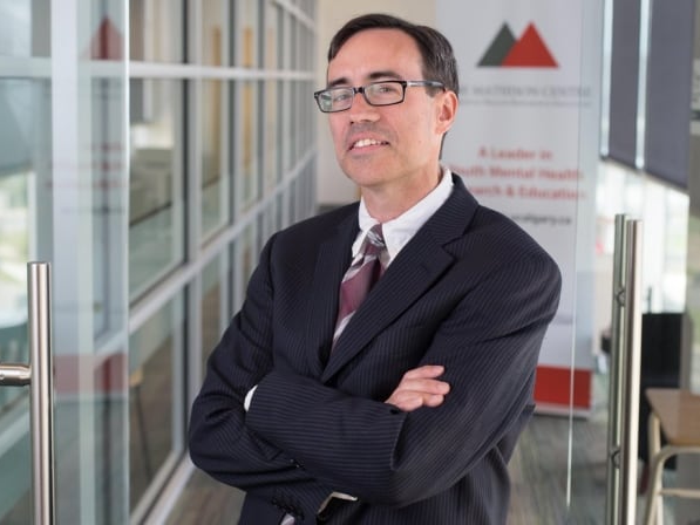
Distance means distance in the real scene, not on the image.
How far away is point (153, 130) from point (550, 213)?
1.74m

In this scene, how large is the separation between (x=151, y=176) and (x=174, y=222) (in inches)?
10.5

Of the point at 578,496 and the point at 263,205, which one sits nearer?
the point at 578,496

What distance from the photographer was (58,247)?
1.82 m

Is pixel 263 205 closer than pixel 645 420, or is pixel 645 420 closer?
pixel 645 420

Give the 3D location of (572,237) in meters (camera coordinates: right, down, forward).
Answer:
(0.50, -0.06, 2.74)

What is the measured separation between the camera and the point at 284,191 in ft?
25.0

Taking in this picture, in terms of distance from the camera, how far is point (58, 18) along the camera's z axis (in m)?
1.80

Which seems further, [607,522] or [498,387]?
[607,522]

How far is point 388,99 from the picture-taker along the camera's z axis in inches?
64.2

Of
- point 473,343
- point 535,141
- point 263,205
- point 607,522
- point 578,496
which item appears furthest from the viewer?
point 263,205

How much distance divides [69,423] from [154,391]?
2427mm

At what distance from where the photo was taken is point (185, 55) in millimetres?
4370

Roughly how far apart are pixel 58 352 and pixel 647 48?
109 centimetres

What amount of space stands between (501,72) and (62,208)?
1.28 meters

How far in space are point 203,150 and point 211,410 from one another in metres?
3.14

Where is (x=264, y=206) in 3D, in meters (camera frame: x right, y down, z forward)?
(-0.45, -0.30, 6.45)

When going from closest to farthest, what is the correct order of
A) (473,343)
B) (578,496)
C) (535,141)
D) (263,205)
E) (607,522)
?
1. (473,343)
2. (607,522)
3. (578,496)
4. (535,141)
5. (263,205)

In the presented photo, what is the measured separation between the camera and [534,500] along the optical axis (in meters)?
2.49

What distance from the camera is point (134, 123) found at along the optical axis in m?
3.84

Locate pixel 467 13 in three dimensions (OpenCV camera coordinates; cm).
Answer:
(27, -58, 281)

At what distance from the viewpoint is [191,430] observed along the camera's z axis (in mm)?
1734

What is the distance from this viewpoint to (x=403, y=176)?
1645mm
